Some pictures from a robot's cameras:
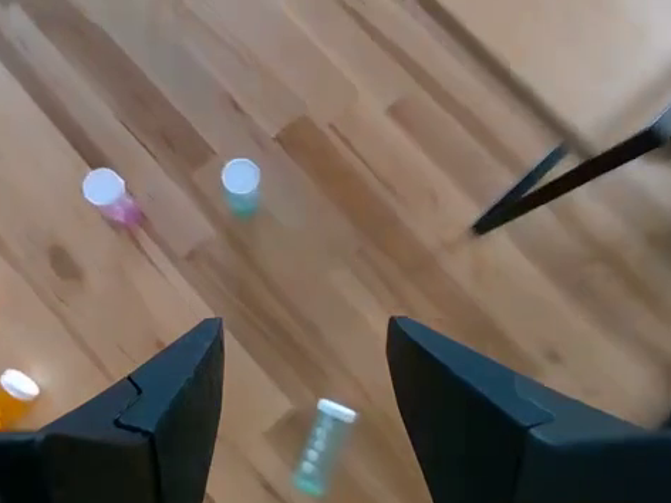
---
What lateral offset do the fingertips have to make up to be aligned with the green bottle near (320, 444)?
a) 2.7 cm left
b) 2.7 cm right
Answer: b
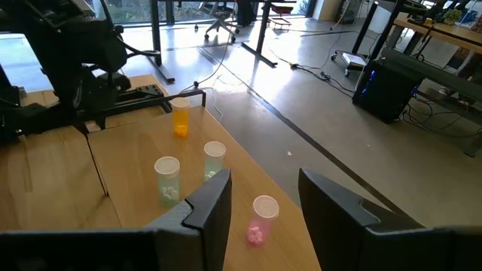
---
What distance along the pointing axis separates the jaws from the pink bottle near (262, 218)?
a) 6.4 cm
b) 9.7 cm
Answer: b
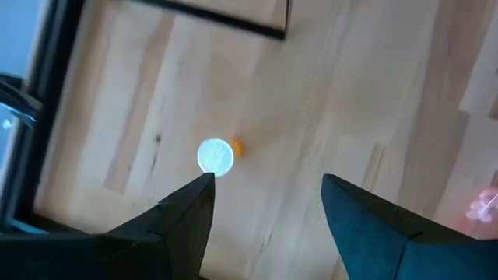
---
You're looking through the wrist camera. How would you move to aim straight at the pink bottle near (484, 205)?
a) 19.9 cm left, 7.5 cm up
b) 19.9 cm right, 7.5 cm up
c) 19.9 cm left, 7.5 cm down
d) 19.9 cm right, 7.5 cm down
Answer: d
